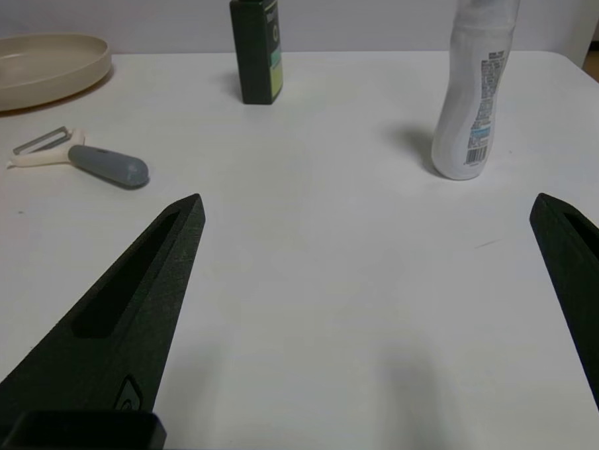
Q: How much farther off is point [323, 112] than point [341, 169]?
A: Roughly 3.6 in
Q: Based on this photo, what's the distance between point [341, 169] and point [333, 150]?
A: Roughly 1.3 in
Q: Does point [212, 240] or point [150, 12] sit farther from the camera?
A: Point [150, 12]
Q: distance from point [323, 112] to point [212, 240]?
A: Roughly 8.8 in
Q: Depth to point [333, 150], please.
A: Roughly 15.9 in
Q: What depth does the camera see point [588, 307] at?
A: Roughly 3.8 in
Q: Taking 4 in as the threshold, is point [54, 317] beyond it from the camera? Write 1 for yes and 0 for no.
A: 1
